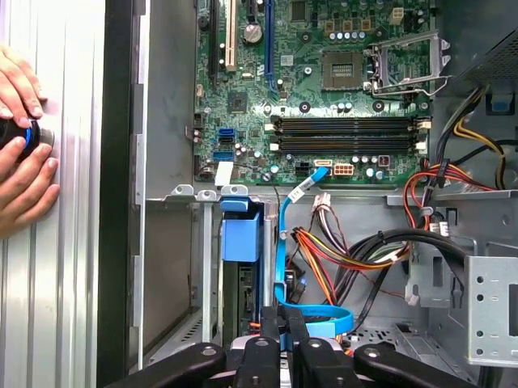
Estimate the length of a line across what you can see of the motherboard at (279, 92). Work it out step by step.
Real size: about 24.0 cm
Endpoints: (195, 92), (431, 92)
Size in the image = 431 - 195 = 236 px
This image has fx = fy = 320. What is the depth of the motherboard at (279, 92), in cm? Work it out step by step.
Depth = focal length * real size / size in the image = 320 * 24.0 / 236 = 32.5 cm
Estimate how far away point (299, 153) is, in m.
0.331
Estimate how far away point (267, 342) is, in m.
0.115
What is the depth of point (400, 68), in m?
0.321
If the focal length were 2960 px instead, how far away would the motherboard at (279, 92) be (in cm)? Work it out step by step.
Depth = focal length * real size / size in the image = 2960 * 24.0 / 236 = 301.0 cm
